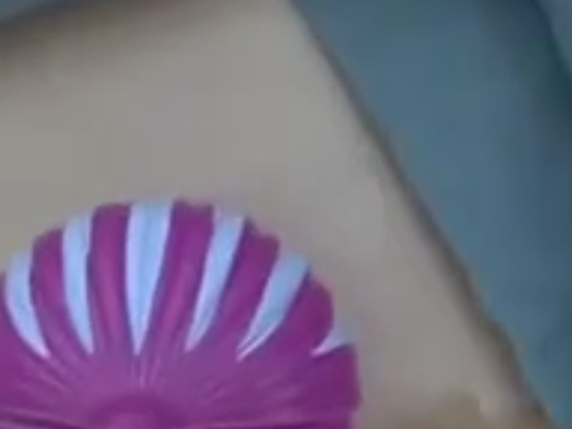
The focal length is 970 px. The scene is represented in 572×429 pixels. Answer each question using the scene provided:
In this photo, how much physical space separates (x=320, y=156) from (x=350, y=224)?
0.012 metres

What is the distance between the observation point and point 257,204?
0.156 m

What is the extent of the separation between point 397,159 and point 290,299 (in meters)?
0.044

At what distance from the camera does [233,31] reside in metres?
0.158

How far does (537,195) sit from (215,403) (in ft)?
0.197

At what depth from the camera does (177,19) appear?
0.518 feet

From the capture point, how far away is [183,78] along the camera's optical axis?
0.157 meters

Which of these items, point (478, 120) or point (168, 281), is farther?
point (478, 120)

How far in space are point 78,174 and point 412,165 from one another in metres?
0.052

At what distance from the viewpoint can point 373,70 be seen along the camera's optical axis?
0.152m

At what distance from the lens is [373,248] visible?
0.156m

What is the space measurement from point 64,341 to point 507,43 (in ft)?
0.248

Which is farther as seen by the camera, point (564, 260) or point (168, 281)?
point (564, 260)

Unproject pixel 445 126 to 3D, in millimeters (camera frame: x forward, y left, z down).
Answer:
(150, -22, -12)

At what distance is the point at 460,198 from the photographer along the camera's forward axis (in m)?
0.150

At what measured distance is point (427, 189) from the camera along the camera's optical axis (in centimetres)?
15.2

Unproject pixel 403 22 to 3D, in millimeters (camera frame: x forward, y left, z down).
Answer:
(150, -16, -27)

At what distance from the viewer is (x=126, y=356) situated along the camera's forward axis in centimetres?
11.1

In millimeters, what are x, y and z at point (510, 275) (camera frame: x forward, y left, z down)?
(148, -32, 9)
